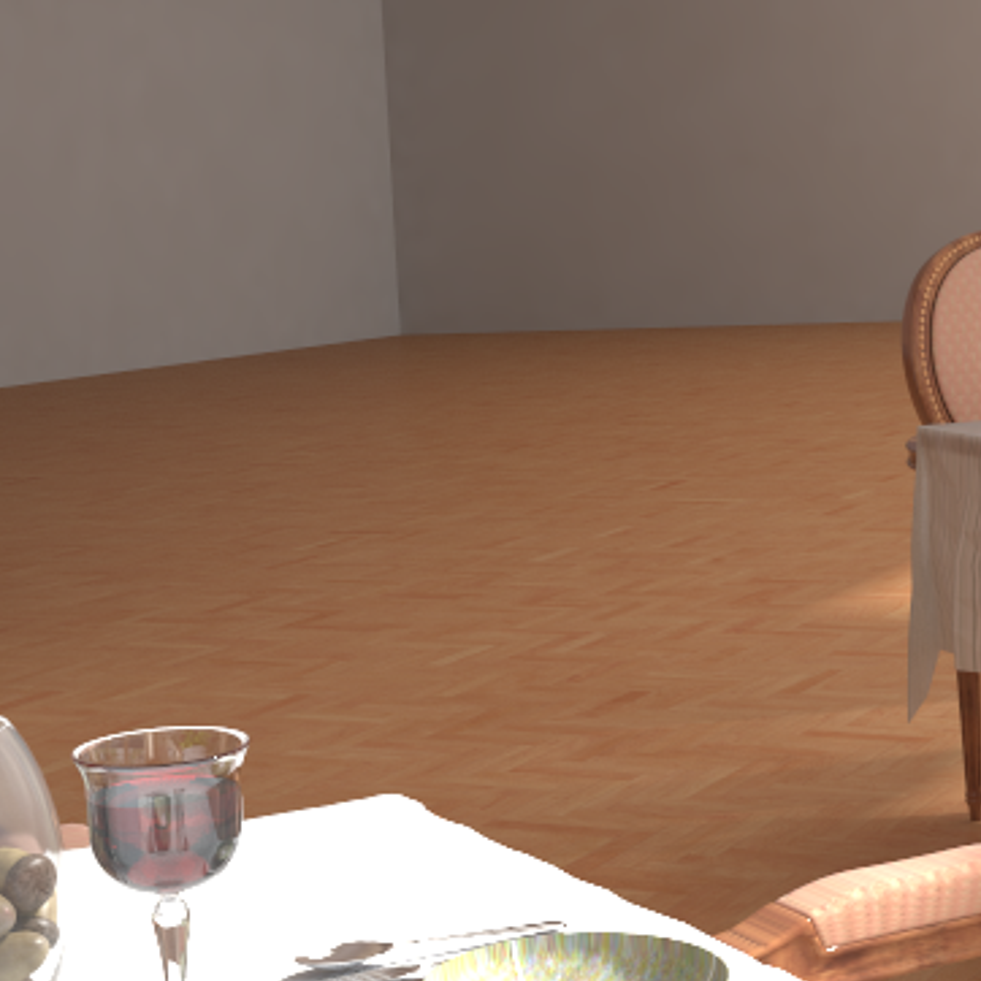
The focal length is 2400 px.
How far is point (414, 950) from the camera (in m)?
1.034
